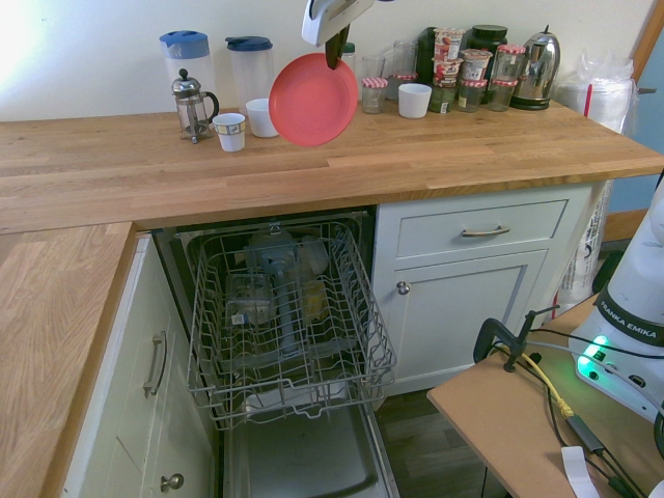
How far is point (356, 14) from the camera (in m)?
0.756
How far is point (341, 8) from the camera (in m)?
0.703
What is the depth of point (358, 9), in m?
0.753
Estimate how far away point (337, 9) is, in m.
0.693
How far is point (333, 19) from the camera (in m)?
0.694
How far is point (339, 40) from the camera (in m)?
0.780
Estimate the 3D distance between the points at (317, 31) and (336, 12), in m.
0.054
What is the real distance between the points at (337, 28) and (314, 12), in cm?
7.8
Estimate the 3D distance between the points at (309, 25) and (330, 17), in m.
0.039
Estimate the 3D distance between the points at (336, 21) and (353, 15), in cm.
6.1
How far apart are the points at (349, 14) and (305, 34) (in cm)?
10.1
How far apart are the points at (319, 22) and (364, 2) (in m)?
0.151
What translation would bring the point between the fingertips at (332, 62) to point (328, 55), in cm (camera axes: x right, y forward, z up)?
-0.8, -2.2, 0.4
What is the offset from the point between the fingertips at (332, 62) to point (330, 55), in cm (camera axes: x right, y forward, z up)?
-0.4, -2.6, 0.3
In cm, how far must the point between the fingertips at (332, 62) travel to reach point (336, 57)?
2.8
